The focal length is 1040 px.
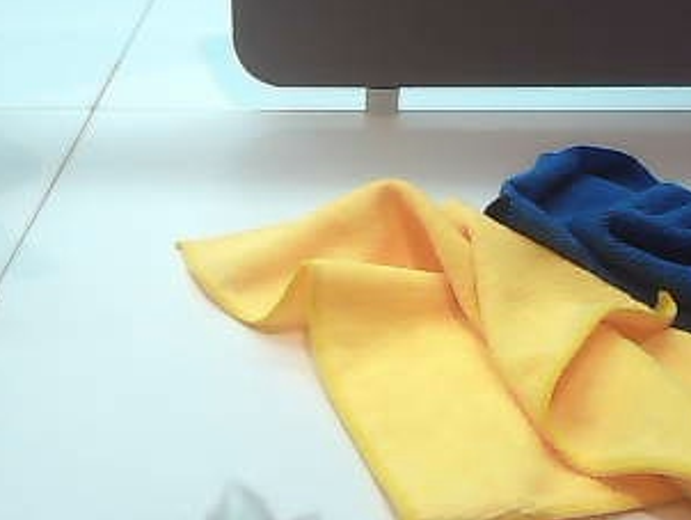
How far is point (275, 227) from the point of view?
500 mm

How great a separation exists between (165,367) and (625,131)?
0.381m

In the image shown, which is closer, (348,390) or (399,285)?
(348,390)

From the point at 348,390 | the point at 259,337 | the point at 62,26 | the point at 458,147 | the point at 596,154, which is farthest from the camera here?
the point at 62,26

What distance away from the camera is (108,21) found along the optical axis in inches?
35.70

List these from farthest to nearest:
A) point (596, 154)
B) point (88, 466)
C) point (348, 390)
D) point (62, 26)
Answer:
1. point (62, 26)
2. point (596, 154)
3. point (348, 390)
4. point (88, 466)

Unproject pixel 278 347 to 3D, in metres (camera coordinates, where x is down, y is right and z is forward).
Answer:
(0.038, -0.029, 0.452)

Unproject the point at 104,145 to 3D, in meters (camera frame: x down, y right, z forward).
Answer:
(-0.073, -0.154, 0.653)

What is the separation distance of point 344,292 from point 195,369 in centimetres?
7.1

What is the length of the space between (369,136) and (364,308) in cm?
24.8

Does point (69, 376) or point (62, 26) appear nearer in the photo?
point (69, 376)

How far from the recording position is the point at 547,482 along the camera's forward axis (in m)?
0.369

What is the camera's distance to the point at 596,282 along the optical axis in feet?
1.498

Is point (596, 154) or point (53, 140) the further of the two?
point (53, 140)

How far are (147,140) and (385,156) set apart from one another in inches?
6.08

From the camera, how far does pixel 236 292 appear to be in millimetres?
478

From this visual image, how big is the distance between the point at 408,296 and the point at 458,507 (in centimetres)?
12.2

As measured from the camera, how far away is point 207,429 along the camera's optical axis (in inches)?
15.76

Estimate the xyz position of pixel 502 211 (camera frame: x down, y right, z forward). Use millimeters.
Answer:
(-22, 72, 483)

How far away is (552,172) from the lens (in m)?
0.559

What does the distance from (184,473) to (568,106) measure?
45.0 cm

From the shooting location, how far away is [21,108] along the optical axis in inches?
28.02

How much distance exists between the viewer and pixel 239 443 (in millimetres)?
394
